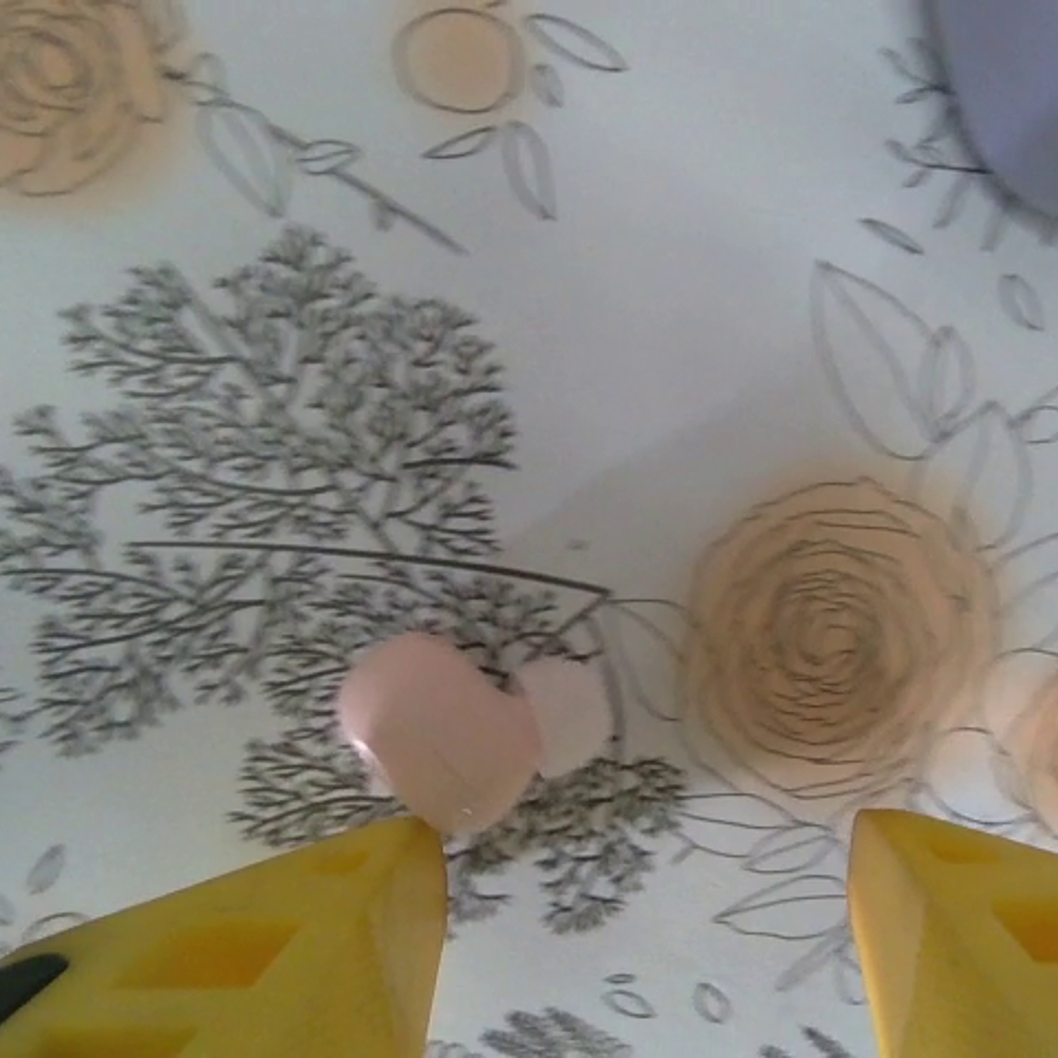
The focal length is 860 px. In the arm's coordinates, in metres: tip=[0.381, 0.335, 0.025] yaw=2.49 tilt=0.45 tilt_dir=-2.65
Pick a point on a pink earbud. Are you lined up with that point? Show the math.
Pink earbud: at (446, 739)
Spot straight below the gripper: (636, 830)
Offset right in the picture ~ -0.022 m
Offset up in the picture ~ 0.015 m
Picture right, in the arm's axes = (cos(yaw), sin(yaw)) = (cos(2.49), sin(2.49)) = (-0.795, 0.606)
Picture up, in the arm's axes = (-sin(yaw), cos(yaw)) = (-0.606, -0.795)
Move = offset right * picture right + offset up * picture up = -0.022 * (-0.795, 0.606) + 0.015 * (-0.606, -0.795) = (0.008, -0.025) m
Goal = tip + move = (0.381, 0.335) + (0.008, -0.025) = (0.389, 0.310) m
Distance to move = sqrt(0.008**2 + (-0.025)**2) = 0.026 m
Lined up (within 0.02 m)? 0.026 >= 0.02, so no
